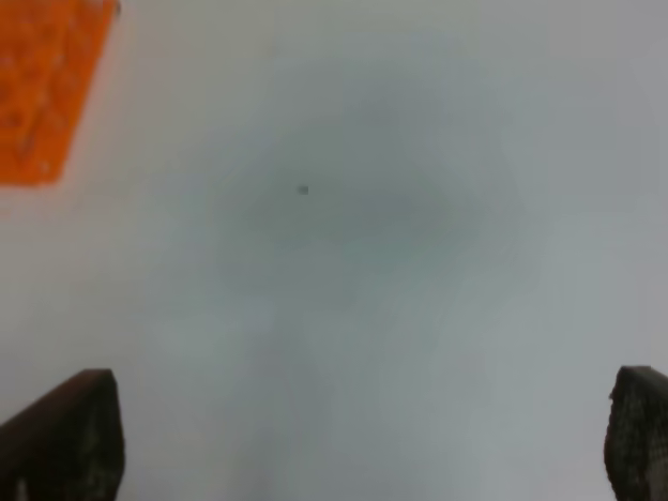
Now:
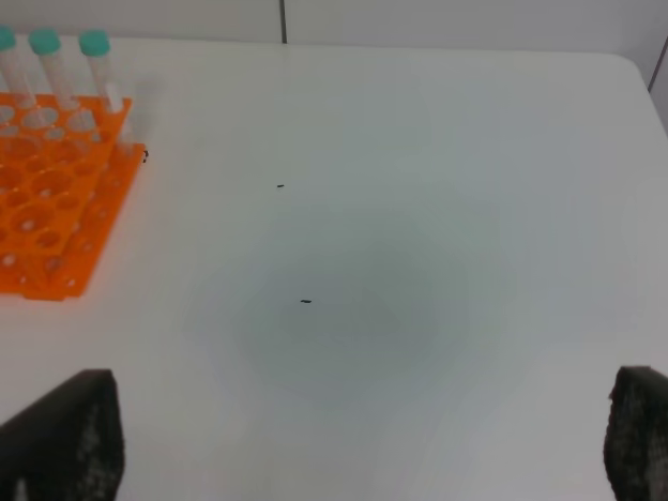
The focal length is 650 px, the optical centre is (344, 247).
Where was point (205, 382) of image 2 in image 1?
[199, 277]
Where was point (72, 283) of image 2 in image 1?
[45, 167]
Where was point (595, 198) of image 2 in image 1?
[635, 61]
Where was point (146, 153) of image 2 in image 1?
[118, 5]
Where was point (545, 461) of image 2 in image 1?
[561, 361]
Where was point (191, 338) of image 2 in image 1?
[182, 228]
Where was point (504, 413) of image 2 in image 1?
[520, 310]
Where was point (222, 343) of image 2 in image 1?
[216, 233]
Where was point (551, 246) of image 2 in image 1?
[582, 119]
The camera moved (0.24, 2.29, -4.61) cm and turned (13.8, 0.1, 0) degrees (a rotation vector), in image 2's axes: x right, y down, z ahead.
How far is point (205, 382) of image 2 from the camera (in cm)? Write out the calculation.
Match in image 1: (199, 277)
Lens distortion: small
Without the rotation = (199, 277) rotated by (-13.8, -0.1, 0) degrees = (192, 439)
Parallax in y = 439 − 382 = 57 px
Pixels from centre = 439 − 247 = 192 px
Depth = (focal length × move down − pixels from centre × move ahead) ÷ parallax = (650 × 2.29 − 192 × (-4.61)) ÷ 57 = (1488.5 − (-885.12)) ÷ 57 = 2373.62 ÷ 57 = 41.6 cm
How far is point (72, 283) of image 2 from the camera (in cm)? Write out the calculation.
Match in image 1: (45, 167)
Lens distortion: small
Without the rotation = (45, 167) rotated by (-13.8, -0.1, 0) degrees = (44, 324)
Parallax in y = 324 − 283 = 41 px
Pixels from centre = 324 − 247 = 77 px
Depth = (focal length × move down − pixels from centre × move ahead) ÷ parallax = (650 × 2.29 − 77 × (-4.61)) ÷ 41 = (1488.5 − (-354.97)) ÷ 41 = 1843.47 ÷ 41 = 45.0 cm
